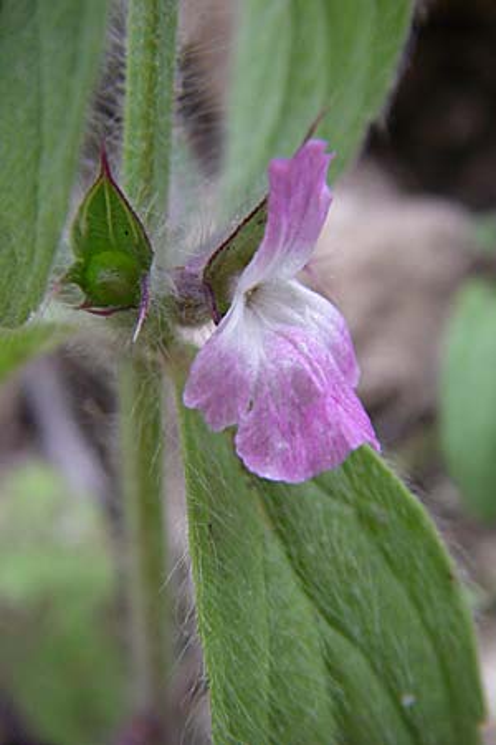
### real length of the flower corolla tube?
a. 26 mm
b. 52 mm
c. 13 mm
c.

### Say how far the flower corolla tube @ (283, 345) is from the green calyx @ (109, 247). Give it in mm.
9 mm

